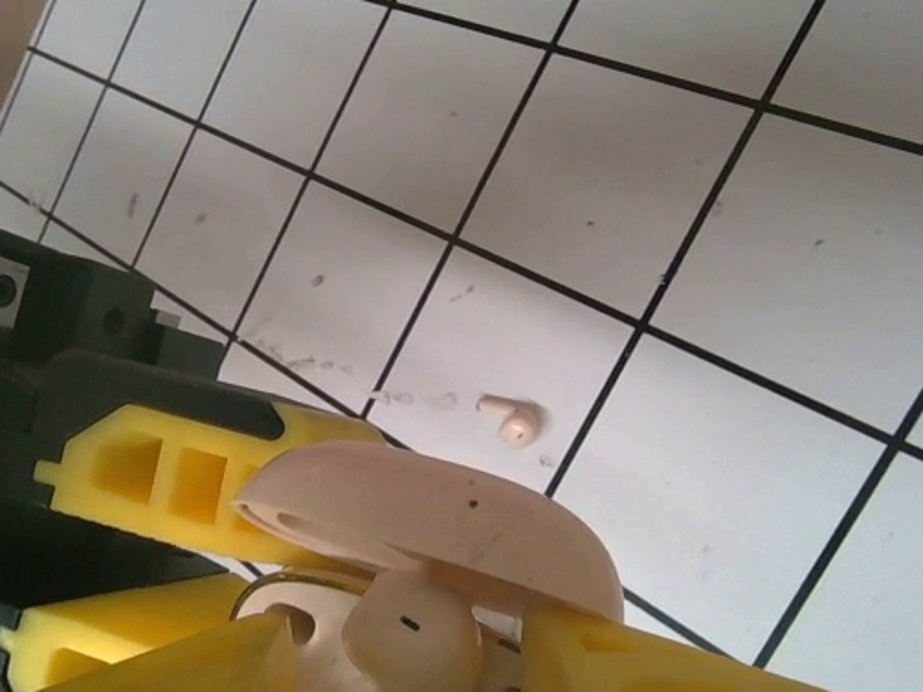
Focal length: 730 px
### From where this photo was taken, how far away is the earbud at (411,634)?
0.090 m.

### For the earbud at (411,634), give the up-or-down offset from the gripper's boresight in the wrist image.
0.004 m up.

